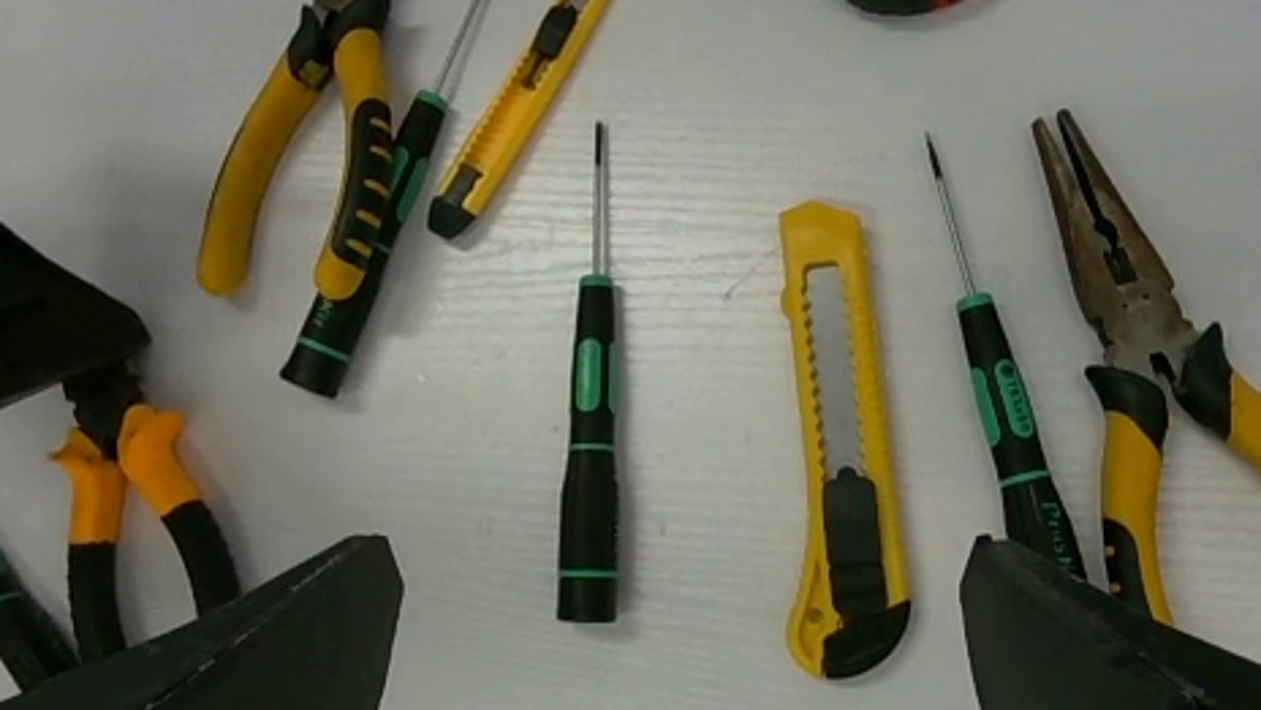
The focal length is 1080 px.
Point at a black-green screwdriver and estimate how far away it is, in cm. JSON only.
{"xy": [1036, 512], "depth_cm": 26.4}
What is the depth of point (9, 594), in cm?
33.8
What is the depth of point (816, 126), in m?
0.301
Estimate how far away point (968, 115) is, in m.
0.292
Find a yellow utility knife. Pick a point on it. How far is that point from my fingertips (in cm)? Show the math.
Where the fingertips would meet: pixel (673, 562), depth ≈ 14.9 cm
Yellow utility knife: pixel (854, 594), depth ≈ 27.4 cm
Forward = object depth − fingertip depth = 27.4 − 14.9 = 12.5 cm
Right of the fingertips ≈ 4.6 cm
Down from the fingertips ≈ 2.6 cm
Straight-line distance = √(forward² + right² + down²) = √(12.5² + 4.6² + 2.6²) = 13.6 cm
